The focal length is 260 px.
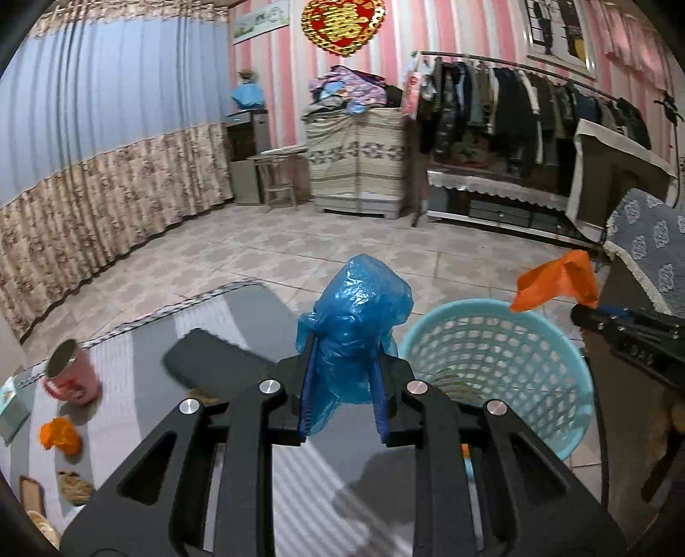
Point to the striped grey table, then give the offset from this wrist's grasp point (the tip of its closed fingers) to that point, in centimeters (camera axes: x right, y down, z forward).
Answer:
(141, 364), offset (-27.5, 9.0, 13.9)

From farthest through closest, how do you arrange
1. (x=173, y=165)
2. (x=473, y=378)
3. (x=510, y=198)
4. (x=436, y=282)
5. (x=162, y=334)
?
(x=173, y=165) > (x=510, y=198) > (x=436, y=282) > (x=473, y=378) > (x=162, y=334)

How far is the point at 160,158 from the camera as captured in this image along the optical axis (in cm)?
185.9

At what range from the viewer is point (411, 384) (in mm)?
73

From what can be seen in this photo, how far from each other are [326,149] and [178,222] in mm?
1609

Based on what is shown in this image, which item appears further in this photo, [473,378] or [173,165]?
[173,165]

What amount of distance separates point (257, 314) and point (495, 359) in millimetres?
370

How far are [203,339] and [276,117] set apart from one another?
2719mm

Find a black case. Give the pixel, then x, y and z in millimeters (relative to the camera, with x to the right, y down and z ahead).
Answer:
(214, 368), at (-143, 107, 259)

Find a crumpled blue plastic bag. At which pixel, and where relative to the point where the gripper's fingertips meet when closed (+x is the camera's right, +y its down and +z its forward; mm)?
[358,325], offset (6, -15, -32)

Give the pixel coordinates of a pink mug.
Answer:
(70, 377)

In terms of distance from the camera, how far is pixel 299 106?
2215 millimetres

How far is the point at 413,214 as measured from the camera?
82.53 inches

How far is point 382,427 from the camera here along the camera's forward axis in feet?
0.215

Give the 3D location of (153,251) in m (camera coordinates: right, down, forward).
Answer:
(-1.586, -0.180, 1.804)

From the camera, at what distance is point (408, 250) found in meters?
1.563

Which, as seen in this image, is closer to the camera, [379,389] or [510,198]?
[379,389]

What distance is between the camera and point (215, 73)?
200.2cm

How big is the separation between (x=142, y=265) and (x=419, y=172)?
7.525ft

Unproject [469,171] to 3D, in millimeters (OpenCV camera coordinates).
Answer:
(983, -784, 1760)

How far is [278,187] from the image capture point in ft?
7.864

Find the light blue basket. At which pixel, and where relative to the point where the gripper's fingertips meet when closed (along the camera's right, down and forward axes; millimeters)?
[505, 338], offset (241, 61, 196)
